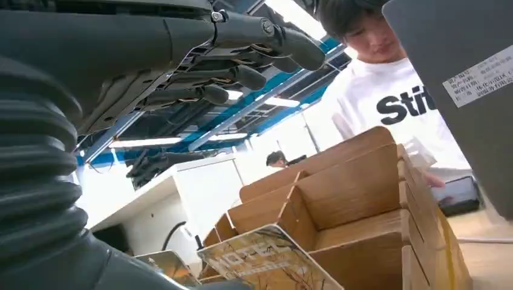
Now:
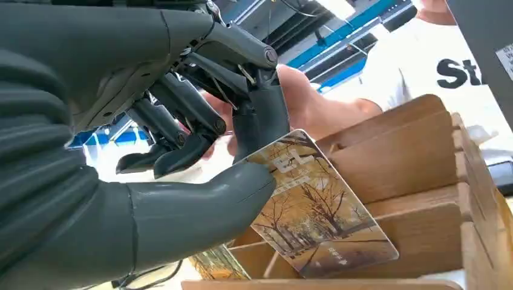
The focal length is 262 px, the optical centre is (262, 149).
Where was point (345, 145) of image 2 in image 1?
[311, 172]
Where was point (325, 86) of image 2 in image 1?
[304, 103]
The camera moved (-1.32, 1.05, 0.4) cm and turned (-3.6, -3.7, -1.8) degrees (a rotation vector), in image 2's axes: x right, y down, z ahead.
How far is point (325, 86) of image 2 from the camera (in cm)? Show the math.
In image 1: (304, 103)
Lens distortion: small
Corrected for the turn = (304, 103) rotated by (3.6, 3.7, 1.8) degrees = (324, 87)
Shift in x = 324 - 325 = -1 px, too small to triangulate
Depth: about 275.1 cm
